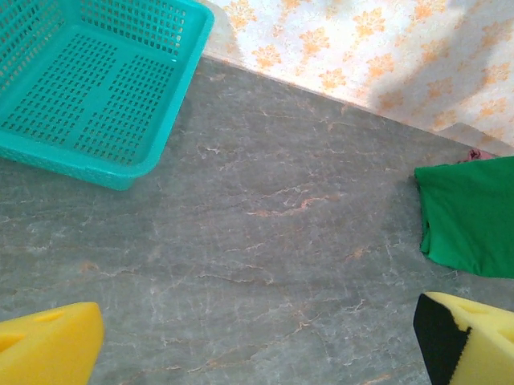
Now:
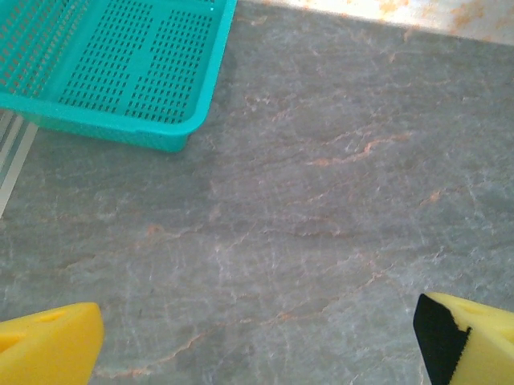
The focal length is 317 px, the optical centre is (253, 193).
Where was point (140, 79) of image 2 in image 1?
[94, 114]
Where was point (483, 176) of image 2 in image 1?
[398, 238]
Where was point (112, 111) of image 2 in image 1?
[61, 143]
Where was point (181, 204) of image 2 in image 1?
[120, 243]
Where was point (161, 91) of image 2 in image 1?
[115, 129]
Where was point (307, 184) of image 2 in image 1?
[246, 233]
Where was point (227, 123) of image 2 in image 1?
[177, 168]
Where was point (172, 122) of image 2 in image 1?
[121, 160]
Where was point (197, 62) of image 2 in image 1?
[154, 106]
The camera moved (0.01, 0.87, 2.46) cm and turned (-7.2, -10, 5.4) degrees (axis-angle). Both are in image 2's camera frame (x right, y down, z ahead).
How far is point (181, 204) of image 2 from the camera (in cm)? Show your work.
Same point in image 1: (120, 243)
Lens distortion: small
With the camera's turn undone = (120, 243) rotated by (7.2, 10, -5.4) degrees = (186, 210)
Disparity in y = 210 - 204 = 6 px, too small to triangulate
Depth: about 38.9 cm
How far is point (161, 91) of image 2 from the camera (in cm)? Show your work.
Same point in image 1: (115, 129)
Lens distortion: small
With the camera's turn undone = (115, 129) rotated by (7.2, 10, -5.4) degrees = (167, 102)
Disparity in y = 102 - 91 = 11 px
Pixels from centre = 102 - 193 = -91 px
Depth = (focal length * move down - pixels from centre * move ahead) / disparity = (317 * 0.87 - (-91) * 2.46) / 11 = (275.79 - (-223.86)) / 11 = 499.65 / 11 = 45.4 cm
